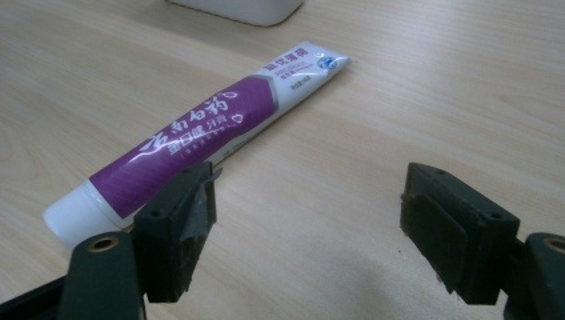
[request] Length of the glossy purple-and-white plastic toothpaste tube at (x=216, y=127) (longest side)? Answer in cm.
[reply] 18.7
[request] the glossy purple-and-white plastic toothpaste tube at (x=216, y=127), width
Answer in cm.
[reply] 2.9
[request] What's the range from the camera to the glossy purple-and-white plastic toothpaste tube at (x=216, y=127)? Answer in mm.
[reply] 156
